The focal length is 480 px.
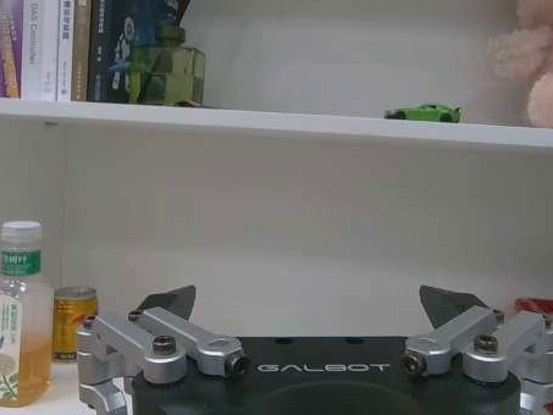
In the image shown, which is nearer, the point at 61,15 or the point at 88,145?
the point at 61,15

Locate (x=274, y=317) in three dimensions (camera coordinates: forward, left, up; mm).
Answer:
(768, 3, -174)

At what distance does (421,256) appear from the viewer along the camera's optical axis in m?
0.730

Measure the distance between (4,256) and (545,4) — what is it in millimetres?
714

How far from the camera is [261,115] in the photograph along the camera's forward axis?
19.72 inches

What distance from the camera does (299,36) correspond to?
0.721 meters

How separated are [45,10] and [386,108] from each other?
477mm

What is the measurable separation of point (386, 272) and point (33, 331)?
1.583ft

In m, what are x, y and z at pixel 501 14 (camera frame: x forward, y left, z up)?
(0.679, -0.329, 0.283)

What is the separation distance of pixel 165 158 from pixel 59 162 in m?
0.172

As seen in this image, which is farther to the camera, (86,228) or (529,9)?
(86,228)

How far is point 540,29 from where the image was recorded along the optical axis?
1.917 feet

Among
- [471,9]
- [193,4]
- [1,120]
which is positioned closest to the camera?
[1,120]

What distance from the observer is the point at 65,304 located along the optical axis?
2.140 ft

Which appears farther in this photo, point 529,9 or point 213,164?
point 213,164

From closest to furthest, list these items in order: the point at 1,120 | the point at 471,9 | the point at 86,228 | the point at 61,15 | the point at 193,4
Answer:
the point at 61,15 < the point at 1,120 < the point at 471,9 < the point at 193,4 < the point at 86,228

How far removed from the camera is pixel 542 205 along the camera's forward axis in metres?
0.701

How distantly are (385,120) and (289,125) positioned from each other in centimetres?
9.8

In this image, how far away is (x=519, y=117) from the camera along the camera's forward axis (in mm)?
688

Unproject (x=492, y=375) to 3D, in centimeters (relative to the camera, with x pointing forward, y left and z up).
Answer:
(13.5, -6.1, -4.7)

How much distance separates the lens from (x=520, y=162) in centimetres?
69.7

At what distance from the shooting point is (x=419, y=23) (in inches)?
27.39

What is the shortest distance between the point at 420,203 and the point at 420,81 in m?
0.183
